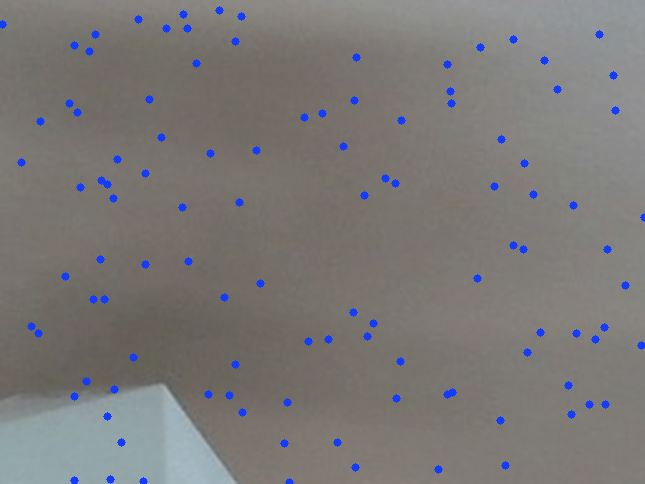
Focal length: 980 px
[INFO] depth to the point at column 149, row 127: 29 centimeters.
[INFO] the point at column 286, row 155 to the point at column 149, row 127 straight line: 4 centimeters.
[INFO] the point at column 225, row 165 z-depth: 29 centimeters.
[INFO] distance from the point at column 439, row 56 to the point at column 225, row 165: 7 centimeters.
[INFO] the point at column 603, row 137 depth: 28 centimeters.
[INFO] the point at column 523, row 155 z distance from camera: 28 centimeters.
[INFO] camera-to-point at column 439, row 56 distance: 28 centimeters.
